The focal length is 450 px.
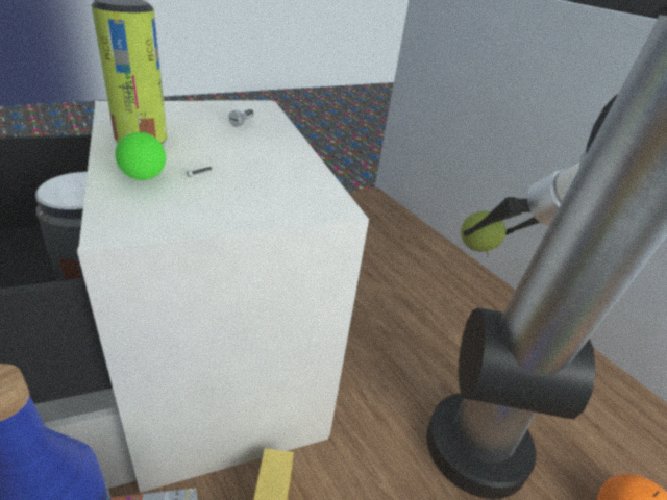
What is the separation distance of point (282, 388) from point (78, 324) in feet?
0.717

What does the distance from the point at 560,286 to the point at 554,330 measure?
50 millimetres

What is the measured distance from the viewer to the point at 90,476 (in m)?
0.336

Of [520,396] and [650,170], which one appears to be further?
[520,396]

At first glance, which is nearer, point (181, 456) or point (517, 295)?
point (517, 295)

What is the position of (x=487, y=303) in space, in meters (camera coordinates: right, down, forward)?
(0.292, 0.102, 0.862)

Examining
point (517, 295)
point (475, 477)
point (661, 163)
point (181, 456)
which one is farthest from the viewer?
point (475, 477)

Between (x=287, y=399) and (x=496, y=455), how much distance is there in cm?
26.3

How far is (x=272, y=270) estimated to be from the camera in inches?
15.66

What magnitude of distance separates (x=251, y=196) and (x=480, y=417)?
0.363 metres

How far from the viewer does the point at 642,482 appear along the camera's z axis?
514 mm

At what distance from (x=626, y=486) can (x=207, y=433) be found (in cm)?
47.4

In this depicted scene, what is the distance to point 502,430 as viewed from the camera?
518 mm

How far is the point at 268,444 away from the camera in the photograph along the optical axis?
0.552 metres

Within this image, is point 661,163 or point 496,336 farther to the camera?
point 496,336

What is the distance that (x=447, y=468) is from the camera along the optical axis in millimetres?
557

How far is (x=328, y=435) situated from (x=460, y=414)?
0.172 m

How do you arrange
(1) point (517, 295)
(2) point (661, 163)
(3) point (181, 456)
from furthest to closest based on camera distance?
1. (3) point (181, 456)
2. (1) point (517, 295)
3. (2) point (661, 163)

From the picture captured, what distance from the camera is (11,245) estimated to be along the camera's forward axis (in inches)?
22.67

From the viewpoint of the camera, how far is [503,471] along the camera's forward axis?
1.795 ft

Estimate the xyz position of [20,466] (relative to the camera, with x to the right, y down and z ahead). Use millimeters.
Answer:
(-203, 140, 294)

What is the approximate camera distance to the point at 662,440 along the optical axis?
651 mm

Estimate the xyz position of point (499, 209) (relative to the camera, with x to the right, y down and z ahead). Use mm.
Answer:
(231, -56, 630)
